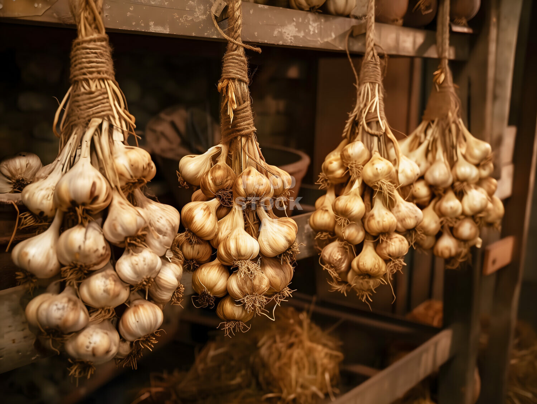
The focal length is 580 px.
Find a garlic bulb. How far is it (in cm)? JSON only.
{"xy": [82, 183], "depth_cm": 57.7}
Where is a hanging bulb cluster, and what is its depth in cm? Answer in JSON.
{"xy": [365, 195], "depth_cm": 84.4}
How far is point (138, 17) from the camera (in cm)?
67.3
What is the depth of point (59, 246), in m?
0.585
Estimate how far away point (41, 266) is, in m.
0.587
